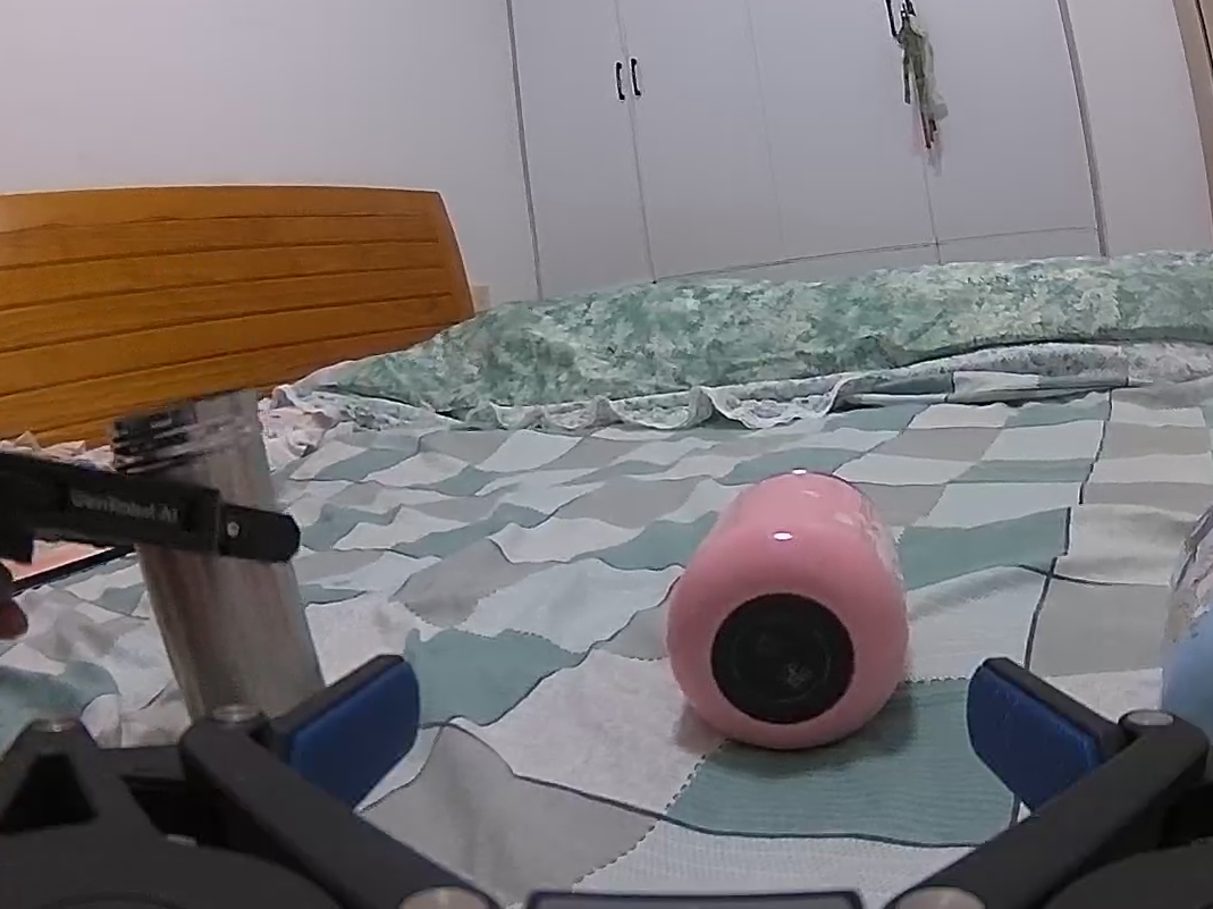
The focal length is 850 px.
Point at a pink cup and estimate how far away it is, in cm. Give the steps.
Location: (792, 611)
Endpoints: (666, 625), (904, 597)
Apparent size = √((904 - 666)² + (625 - 597)²) = 240 px
Actual size ≈ 7.8 cm
Distance from the camera = focal length · actual size / apparent size = 850 · 7.8 / 240 = 27.6 cm
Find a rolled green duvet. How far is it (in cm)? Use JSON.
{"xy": [923, 316], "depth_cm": 101.7}
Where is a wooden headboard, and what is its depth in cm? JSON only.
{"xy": [162, 293], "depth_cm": 142.2}
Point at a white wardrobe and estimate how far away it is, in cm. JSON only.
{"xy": [786, 20], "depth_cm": 213.7}
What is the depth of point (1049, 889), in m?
0.061
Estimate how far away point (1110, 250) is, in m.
1.895
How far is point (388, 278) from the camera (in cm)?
201.8
